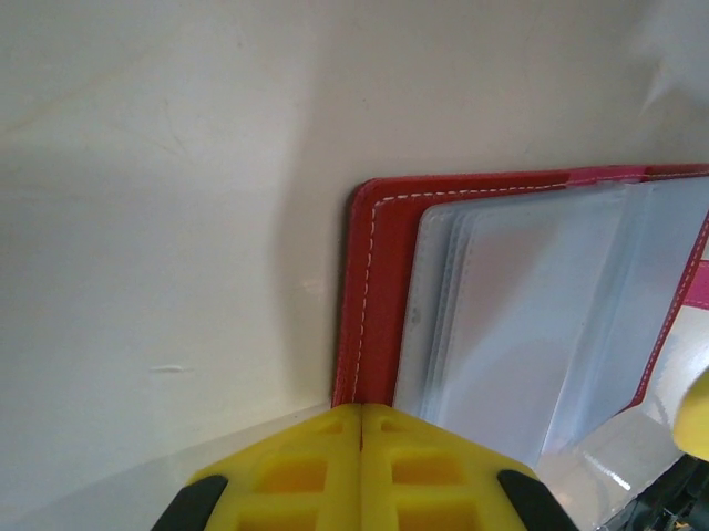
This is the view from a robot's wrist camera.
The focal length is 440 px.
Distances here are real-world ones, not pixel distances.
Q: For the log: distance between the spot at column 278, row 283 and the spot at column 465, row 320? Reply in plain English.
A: Straight line: 4 centimetres.
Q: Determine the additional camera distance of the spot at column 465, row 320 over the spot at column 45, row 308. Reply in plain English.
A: The gap is 4 centimetres.
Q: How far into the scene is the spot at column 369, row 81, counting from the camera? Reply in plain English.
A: Roughly 7 centimetres.
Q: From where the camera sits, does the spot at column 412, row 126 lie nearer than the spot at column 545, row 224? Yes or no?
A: yes
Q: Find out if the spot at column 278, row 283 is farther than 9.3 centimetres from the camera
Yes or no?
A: no
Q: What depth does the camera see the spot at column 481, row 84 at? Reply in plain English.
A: Depth: 8 centimetres.
